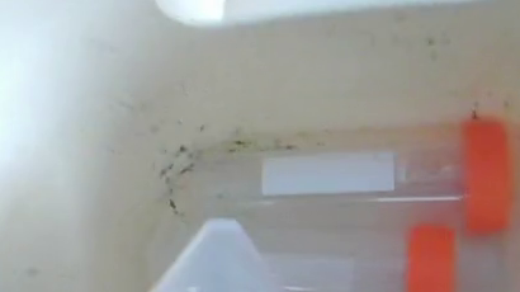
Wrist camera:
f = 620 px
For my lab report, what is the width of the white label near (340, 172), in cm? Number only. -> 1.5
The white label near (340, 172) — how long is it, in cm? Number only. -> 4.8
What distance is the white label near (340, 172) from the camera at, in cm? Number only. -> 23.0
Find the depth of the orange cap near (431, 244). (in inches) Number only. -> 8.4
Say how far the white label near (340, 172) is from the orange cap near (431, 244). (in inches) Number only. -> 1.6
